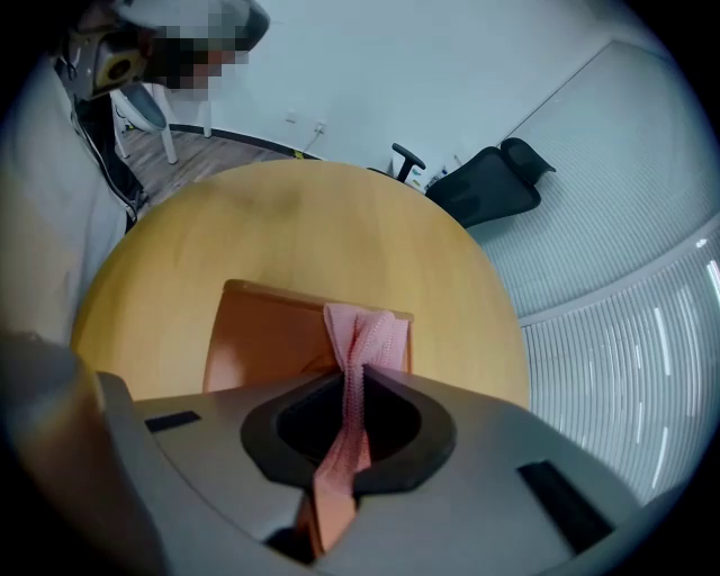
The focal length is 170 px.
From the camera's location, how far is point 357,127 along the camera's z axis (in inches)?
42.13

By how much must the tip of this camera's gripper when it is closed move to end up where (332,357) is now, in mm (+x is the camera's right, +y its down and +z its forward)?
(-12, -1, 10)

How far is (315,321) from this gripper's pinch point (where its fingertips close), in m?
0.04

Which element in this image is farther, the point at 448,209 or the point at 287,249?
the point at 448,209

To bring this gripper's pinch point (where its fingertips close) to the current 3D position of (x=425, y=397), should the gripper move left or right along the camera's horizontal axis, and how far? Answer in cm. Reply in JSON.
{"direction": "right", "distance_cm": 3.5}

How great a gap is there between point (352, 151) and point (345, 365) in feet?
5.49

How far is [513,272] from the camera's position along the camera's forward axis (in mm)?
666

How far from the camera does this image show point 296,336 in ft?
0.33

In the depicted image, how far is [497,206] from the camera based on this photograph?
2.078ft

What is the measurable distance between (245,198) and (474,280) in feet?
1.63

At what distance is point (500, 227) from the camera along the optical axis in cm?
78.0

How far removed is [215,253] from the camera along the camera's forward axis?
0.518ft

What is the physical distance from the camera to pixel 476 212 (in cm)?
72.3

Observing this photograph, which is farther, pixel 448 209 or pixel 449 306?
pixel 448 209

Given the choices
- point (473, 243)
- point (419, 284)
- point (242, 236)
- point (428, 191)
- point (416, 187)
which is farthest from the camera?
point (416, 187)

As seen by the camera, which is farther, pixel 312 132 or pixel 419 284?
pixel 312 132

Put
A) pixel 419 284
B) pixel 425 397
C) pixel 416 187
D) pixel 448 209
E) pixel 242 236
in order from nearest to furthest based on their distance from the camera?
pixel 425 397 < pixel 242 236 < pixel 419 284 < pixel 448 209 < pixel 416 187

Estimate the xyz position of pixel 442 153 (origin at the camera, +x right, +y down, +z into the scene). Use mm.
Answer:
(700, -1093, 1131)

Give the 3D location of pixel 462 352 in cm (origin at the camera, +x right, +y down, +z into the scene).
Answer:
(18.9, 12.4, 27.0)

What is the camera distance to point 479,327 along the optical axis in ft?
1.06

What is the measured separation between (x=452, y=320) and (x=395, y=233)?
19.2cm

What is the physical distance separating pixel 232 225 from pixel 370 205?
0.761 feet

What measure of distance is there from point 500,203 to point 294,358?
98.5cm

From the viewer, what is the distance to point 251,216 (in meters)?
0.19

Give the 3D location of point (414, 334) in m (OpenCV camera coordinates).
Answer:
(0.081, 0.073, 0.236)

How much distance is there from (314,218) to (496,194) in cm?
91.8

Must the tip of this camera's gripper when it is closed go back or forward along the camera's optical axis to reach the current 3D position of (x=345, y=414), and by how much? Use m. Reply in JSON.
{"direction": "back", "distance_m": 0.021}
